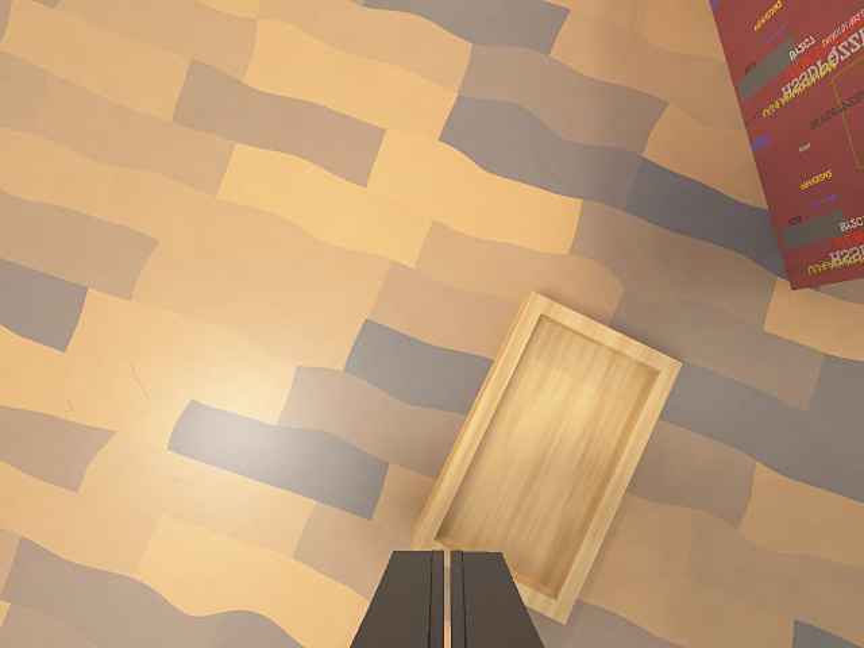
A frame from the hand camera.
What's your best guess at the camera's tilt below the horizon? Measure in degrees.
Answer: 86 degrees
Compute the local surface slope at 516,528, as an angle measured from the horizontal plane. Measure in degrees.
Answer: 0 degrees
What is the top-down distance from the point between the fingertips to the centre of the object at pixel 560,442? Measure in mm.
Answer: 34 millimetres
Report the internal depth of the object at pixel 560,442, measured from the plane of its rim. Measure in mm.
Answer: 8 millimetres
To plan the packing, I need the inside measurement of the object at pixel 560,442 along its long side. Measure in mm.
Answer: 74 millimetres
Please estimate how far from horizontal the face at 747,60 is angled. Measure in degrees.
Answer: 90 degrees
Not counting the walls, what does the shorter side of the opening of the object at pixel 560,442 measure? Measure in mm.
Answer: 40 millimetres
